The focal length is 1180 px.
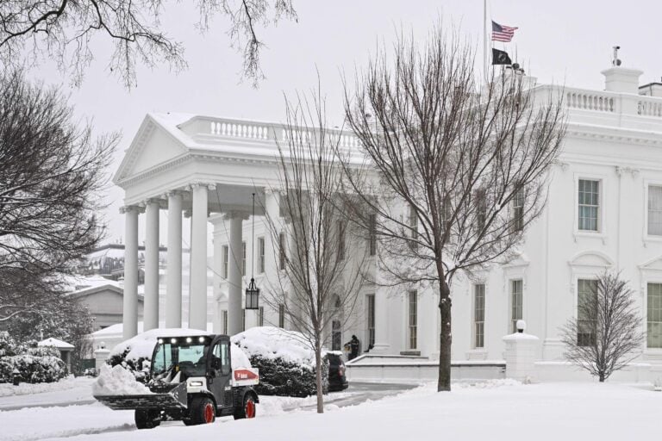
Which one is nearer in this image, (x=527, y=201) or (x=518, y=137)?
(x=527, y=201)

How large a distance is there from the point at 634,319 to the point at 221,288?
3311cm

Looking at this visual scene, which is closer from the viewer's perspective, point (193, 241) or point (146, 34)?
point (146, 34)

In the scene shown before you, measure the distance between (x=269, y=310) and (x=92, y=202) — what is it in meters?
22.9

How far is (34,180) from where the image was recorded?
3125cm

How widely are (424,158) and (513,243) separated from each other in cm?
368

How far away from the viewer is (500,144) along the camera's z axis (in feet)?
90.3

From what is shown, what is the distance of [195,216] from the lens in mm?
47438

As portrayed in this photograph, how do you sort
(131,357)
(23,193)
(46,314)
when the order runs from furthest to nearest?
(46,314) → (23,193) → (131,357)

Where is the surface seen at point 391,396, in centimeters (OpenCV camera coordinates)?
(153, 442, 2953)

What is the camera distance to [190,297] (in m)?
47.5

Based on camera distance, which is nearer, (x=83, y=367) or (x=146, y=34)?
(x=146, y=34)

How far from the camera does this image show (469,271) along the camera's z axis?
30.5m

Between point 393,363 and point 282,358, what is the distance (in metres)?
14.5

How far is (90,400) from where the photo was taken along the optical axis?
113 ft

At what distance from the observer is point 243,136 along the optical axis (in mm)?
49500

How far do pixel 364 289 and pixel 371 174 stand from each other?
6.26m

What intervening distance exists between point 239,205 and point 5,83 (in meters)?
23.7

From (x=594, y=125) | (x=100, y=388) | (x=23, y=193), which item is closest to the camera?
(x=100, y=388)

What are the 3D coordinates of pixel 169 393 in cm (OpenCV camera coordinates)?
(-301, 322, 2191)

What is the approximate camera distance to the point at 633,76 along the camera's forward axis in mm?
42562

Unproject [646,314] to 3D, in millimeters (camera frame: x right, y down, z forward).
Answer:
(11050, 3301, 41156)

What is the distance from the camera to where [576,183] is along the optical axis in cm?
4075
